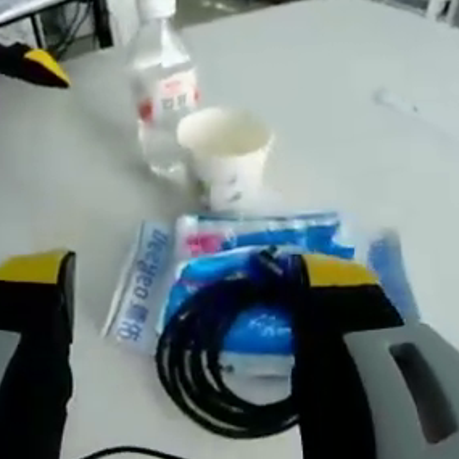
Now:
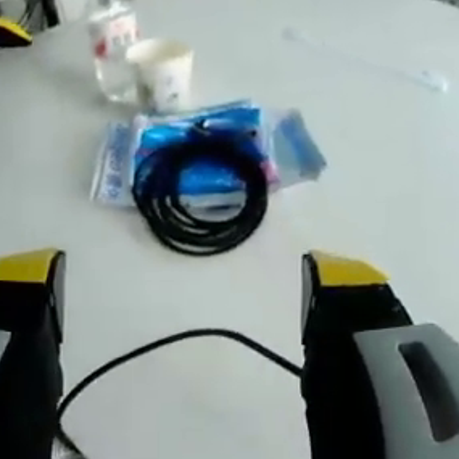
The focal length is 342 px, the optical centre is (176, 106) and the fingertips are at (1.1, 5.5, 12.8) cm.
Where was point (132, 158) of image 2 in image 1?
[164, 296]
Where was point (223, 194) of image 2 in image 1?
[279, 356]
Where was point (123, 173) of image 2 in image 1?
[150, 305]
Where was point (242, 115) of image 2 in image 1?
[323, 237]
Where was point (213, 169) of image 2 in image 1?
[273, 321]
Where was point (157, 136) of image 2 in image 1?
[204, 268]
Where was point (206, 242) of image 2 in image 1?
[243, 422]
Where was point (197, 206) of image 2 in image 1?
[241, 373]
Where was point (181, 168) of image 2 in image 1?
[230, 319]
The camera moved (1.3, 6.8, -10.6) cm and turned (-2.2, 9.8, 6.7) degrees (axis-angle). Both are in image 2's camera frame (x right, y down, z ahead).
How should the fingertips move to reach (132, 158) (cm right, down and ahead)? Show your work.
In image 1: (164, 296)
Lens distortion: too large to triangulate
Depth by eye ≈ 30.1 cm
Right of the camera = (x - centre x) * depth / focal length = (132 - 176) * 30.1 / 342 = -3.9 cm
Down from the camera = (y - centre y) * depth / focal length = (158 - 106) * 30.1 / 342 = 4.6 cm
Offset = (right, down, depth) - fingertips = (-3.9, 4.6, 30.1) - (1.1, 5.5, 12.8) = (-5.0, -0.9, 17.3) cm
Between the fingers? no
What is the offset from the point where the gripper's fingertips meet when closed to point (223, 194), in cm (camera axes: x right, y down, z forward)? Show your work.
In image 1: (279, 356)
Lens distortion: too large to triangulate
Depth by eye ≈ 28.6 cm
Right of the camera ≈ 4.0 cm
Down from the camera ≈ 7.6 cm
Offset = (right, down, depth) - fingertips = (4.0, 7.6, 28.6) - (1.1, 5.5, 12.8) = (2.9, 2.1, 15.8) cm
Between the fingers? no
